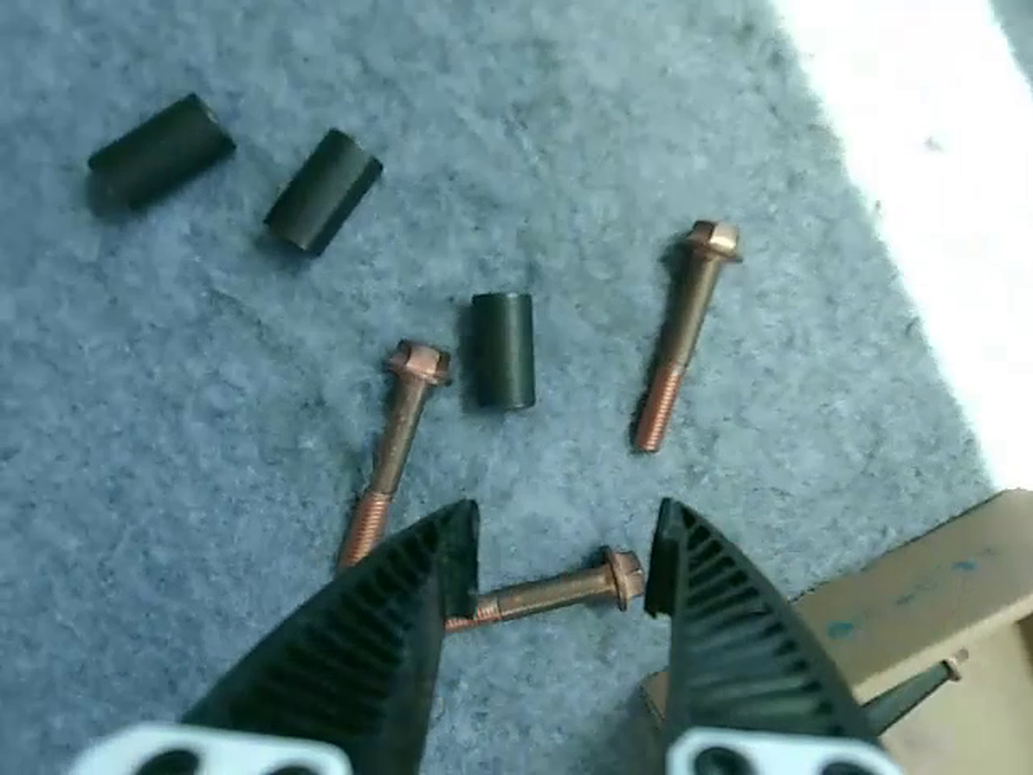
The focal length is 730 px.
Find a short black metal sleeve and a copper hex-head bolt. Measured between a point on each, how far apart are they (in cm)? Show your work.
Short black metal sleeve: pixel (339, 173), depth ≈ 19.9 cm
Copper hex-head bolt: pixel (712, 242), depth ≈ 21.7 cm
Offset in the image plane ≈ 10.7 cm
Depth offset = 21.7 - 19.9 = 1.8 cm
Distance = sqrt(offset in the image plane^2 + depth offset^2) = sqrt(10.7^2 + 1.8^2) = 10.9 cm
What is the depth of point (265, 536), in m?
0.21
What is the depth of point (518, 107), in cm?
22.1
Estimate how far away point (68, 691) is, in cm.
20.9
